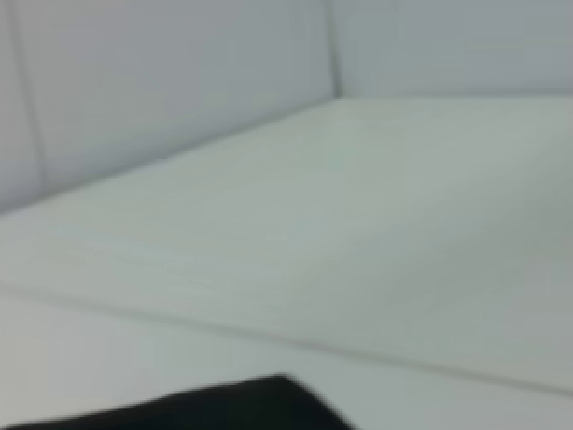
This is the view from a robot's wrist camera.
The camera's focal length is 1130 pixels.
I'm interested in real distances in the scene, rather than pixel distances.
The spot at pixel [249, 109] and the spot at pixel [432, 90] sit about 19.3 centimeters from each other.
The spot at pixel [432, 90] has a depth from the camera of 117.5 centimeters.
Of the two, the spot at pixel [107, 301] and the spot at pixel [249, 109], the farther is the spot at pixel [249, 109].
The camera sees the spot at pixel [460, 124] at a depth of 103.8 centimeters.
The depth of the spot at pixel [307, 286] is 65.1 centimeters.
